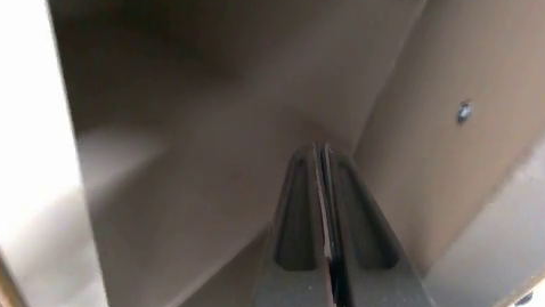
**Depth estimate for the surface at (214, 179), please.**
395 mm

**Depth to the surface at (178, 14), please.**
604 mm

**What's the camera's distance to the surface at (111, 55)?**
562 mm

